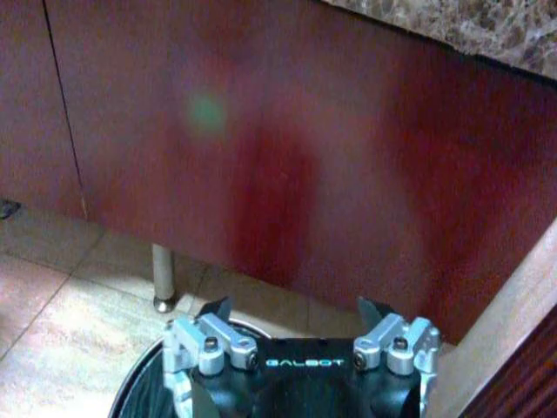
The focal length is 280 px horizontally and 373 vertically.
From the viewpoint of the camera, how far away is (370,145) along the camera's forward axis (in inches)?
15.57

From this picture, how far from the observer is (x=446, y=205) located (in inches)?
16.04

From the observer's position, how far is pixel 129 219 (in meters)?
0.551

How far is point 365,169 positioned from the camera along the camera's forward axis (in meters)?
0.399
